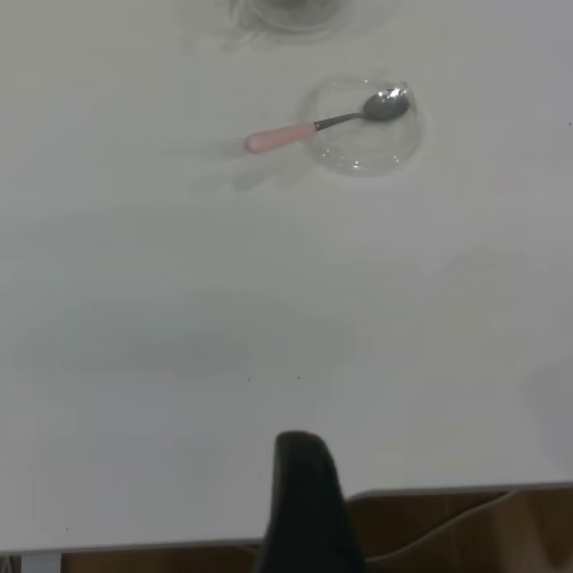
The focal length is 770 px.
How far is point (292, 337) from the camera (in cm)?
50.2
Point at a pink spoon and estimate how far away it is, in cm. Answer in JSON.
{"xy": [278, 137], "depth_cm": 56.6}
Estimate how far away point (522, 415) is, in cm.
47.8
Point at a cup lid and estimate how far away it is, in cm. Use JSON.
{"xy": [365, 125], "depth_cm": 57.0}
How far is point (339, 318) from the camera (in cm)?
50.7
